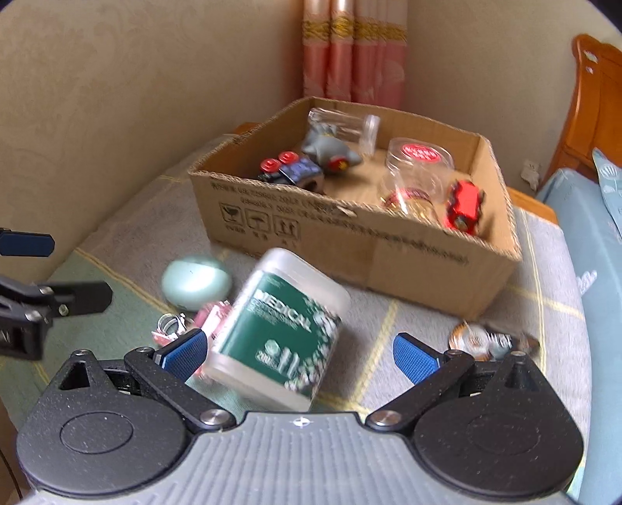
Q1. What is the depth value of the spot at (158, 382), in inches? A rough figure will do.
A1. Approx. 3 in

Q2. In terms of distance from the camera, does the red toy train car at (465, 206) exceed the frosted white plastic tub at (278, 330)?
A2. Yep

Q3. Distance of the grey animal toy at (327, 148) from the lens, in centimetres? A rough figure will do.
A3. Approx. 28 cm

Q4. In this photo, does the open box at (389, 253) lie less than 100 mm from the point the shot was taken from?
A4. Nope

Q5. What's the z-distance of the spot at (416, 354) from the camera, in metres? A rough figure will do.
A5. Approx. 0.11 m

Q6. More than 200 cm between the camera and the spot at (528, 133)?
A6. Nope

